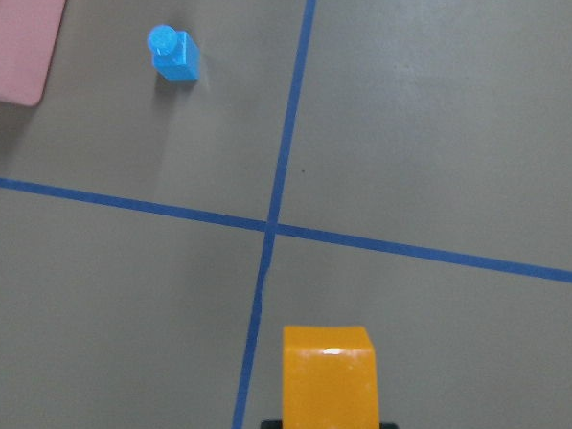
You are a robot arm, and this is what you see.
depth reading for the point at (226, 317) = 41 centimetres.
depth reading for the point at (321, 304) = 40 centimetres.
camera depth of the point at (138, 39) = 44 centimetres.
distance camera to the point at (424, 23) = 41 centimetres.
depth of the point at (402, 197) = 40 centimetres.
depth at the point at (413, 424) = 39 centimetres.
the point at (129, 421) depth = 41 centimetres.
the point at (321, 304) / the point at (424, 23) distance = 28 centimetres.
